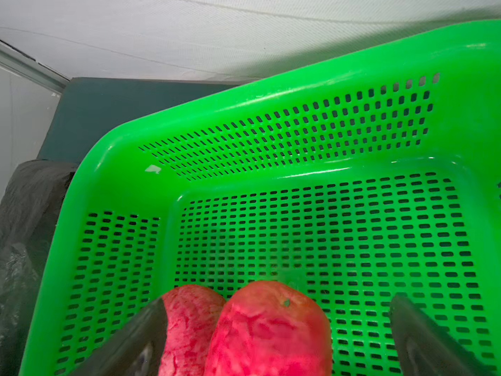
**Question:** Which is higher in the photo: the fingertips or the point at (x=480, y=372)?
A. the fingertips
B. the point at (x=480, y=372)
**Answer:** A. the fingertips

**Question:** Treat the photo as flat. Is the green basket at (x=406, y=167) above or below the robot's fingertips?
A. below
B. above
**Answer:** B. above

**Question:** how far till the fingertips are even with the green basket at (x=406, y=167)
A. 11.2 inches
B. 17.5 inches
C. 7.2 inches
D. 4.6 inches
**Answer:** D. 4.6 inches

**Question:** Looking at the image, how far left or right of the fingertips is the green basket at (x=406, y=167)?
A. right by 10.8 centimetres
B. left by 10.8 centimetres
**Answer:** A. right by 10.8 centimetres

